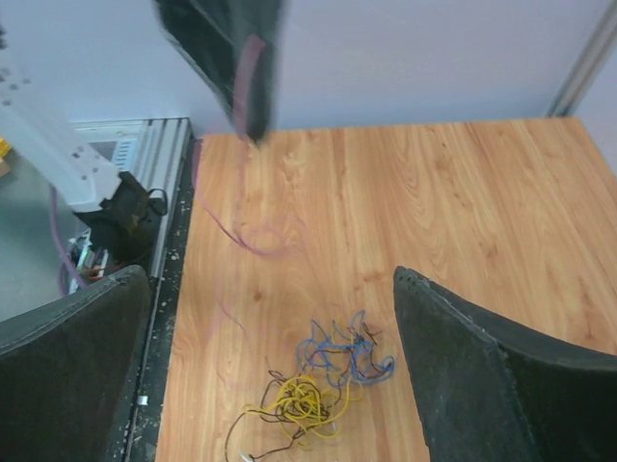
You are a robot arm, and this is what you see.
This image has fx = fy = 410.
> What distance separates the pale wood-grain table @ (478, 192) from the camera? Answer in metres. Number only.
0.696
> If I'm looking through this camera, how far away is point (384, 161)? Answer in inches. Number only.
29.2
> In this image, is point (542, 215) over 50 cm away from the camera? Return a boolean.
True
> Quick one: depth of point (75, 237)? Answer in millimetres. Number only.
650
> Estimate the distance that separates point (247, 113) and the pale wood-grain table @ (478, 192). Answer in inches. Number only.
24.2
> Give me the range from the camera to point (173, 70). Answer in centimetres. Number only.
72.7
